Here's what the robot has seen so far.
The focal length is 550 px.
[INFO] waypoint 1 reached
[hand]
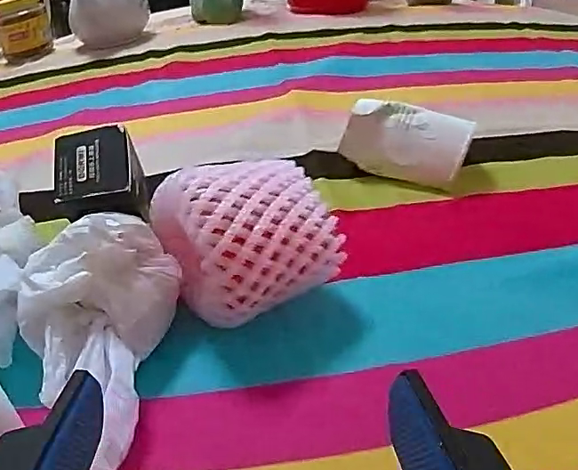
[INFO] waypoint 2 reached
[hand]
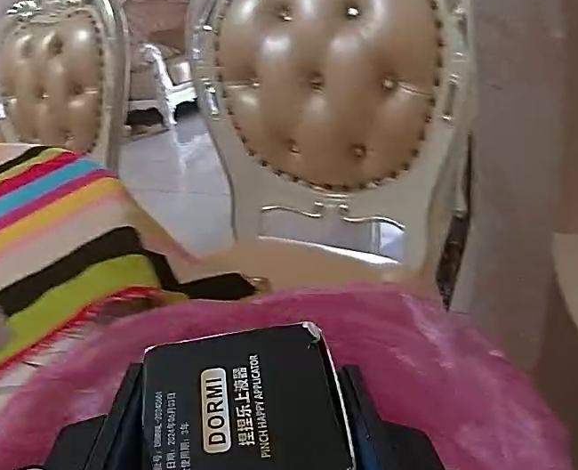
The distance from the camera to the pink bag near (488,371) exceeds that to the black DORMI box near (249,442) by 0.118m.
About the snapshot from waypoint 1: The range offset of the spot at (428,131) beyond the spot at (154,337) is 0.123m.
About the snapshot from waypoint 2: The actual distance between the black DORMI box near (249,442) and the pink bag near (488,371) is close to 0.149m.
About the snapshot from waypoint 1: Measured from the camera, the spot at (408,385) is 0.114m away.
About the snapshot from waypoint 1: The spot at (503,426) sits 0.209m from the camera.
